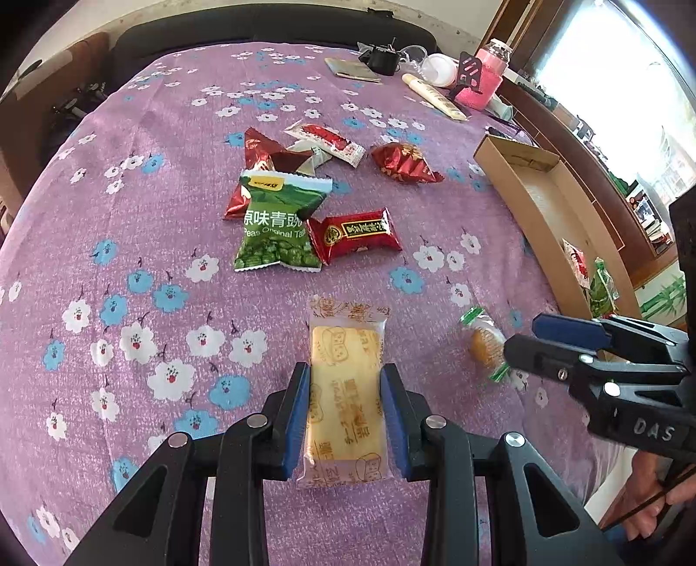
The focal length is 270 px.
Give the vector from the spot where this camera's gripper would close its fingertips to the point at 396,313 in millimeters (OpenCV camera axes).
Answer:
(32, -27, 31)

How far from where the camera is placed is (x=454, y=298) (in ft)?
0.582

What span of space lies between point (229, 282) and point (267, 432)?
96 millimetres

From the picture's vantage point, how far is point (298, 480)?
103mm

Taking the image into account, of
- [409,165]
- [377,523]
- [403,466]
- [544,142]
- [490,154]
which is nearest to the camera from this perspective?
[403,466]

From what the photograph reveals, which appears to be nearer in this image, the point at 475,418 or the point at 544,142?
the point at 475,418

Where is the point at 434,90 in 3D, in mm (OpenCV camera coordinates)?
(160, -372, 345)

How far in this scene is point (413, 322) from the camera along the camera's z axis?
161 millimetres

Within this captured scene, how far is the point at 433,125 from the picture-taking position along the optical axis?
11.94 inches

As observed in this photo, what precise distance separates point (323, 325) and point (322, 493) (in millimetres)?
86

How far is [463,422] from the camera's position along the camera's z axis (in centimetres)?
13.8

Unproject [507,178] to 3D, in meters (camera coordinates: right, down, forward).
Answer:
(0.175, -0.130, 0.224)

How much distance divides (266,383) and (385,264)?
106 millimetres

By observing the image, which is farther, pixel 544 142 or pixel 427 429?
pixel 544 142

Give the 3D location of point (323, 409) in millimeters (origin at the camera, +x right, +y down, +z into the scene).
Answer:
(-9, 49, 112)

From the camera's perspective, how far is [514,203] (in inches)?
8.99

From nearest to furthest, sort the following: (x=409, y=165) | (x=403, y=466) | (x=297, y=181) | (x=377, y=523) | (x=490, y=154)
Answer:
(x=403, y=466)
(x=377, y=523)
(x=297, y=181)
(x=409, y=165)
(x=490, y=154)

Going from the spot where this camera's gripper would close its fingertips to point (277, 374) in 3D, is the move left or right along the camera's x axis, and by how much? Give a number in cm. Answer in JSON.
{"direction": "left", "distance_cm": 3.4}

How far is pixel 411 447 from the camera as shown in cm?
7.1

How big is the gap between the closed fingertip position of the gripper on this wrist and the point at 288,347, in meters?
0.031

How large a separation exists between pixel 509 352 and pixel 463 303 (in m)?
0.061

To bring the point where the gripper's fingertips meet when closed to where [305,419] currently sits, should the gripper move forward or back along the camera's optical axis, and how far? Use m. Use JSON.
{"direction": "back", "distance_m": 0.034}

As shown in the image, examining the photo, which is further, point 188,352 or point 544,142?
point 544,142

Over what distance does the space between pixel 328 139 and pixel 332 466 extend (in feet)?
0.792

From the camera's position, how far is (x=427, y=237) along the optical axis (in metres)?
0.197

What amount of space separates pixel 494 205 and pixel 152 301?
321 millimetres

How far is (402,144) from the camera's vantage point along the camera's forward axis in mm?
201
